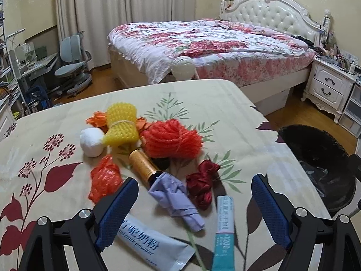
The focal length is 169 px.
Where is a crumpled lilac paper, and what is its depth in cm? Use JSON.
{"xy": [175, 200], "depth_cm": 16.7}
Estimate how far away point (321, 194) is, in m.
0.335
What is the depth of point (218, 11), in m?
2.520
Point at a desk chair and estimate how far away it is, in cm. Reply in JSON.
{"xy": [72, 68], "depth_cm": 166.7}
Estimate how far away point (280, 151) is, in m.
0.261
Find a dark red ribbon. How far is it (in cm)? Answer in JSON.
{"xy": [202, 183], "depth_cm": 18.9}
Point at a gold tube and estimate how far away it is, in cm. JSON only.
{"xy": [144, 165], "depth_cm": 20.6}
